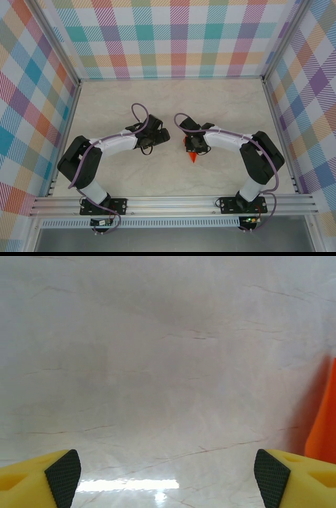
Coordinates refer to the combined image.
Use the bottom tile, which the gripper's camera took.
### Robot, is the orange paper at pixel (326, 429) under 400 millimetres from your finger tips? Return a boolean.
true

